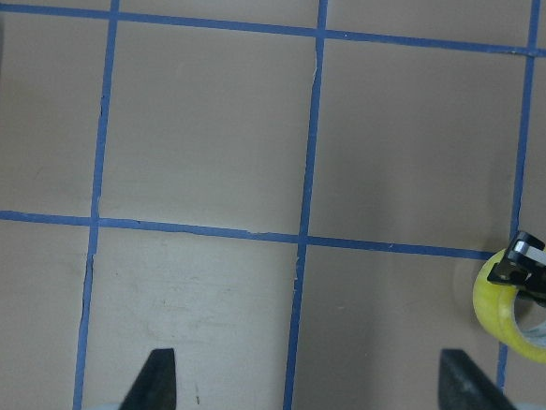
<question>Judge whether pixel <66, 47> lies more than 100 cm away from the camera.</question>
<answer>no</answer>
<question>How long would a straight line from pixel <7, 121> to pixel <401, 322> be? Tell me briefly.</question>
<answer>Around 50.8 cm.</answer>
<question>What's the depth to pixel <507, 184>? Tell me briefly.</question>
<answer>49.9 cm, roughly.</answer>
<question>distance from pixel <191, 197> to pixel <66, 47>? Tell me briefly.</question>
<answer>Just about 22.5 cm.</answer>
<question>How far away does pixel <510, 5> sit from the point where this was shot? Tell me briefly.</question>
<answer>Somewhere near 50.0 cm.</answer>
